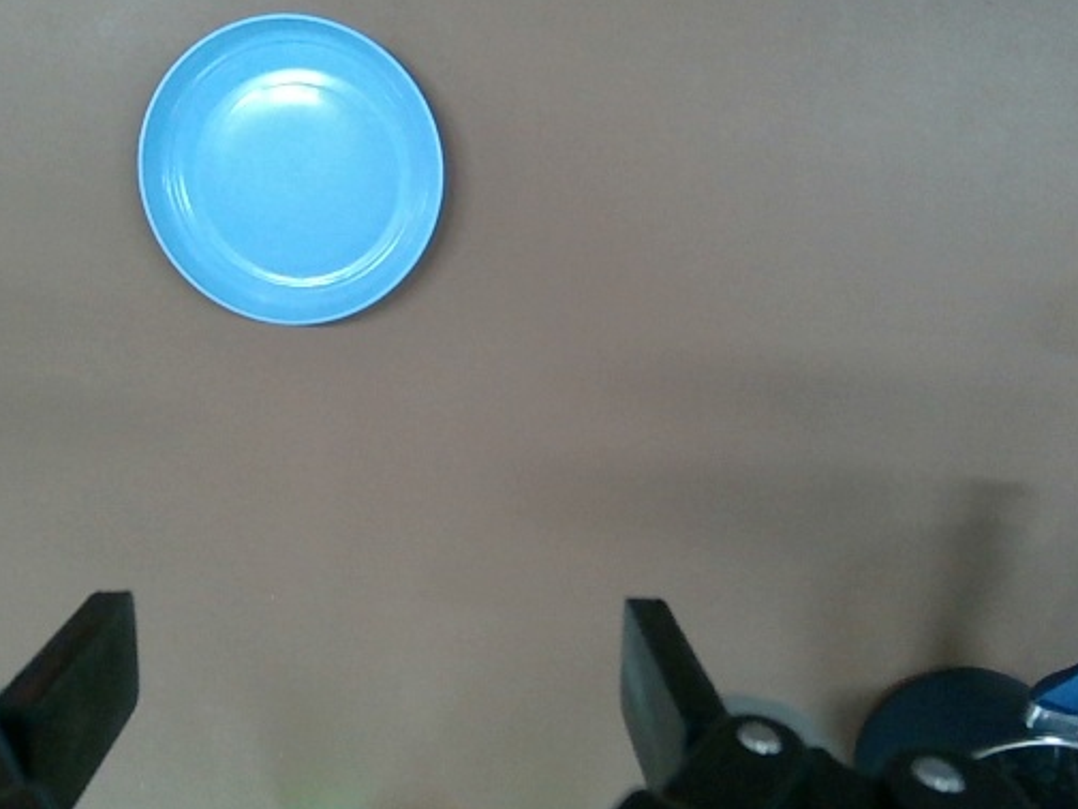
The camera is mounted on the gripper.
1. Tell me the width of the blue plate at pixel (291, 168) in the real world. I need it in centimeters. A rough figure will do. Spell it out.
Twenty centimetres
